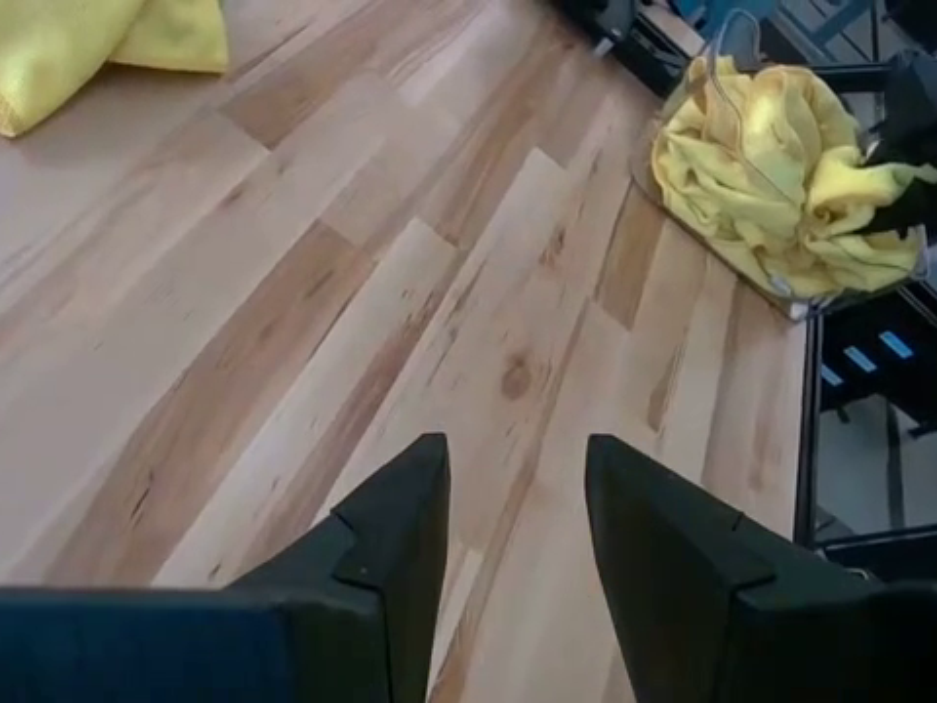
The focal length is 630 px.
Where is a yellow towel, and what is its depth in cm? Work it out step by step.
Position in the image: (768, 184)
Edge pixels: (686, 102), (906, 274)
Apparent size = √((906 - 686)² + (274 - 102)²) = 279 px
Physical size ≈ 23.5 cm
Depth = focal length × physical size / apparent size = 630 × 23.5 / 279 = 53.1 cm
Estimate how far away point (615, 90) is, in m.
0.604
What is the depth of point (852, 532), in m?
2.102
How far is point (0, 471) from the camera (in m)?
0.244
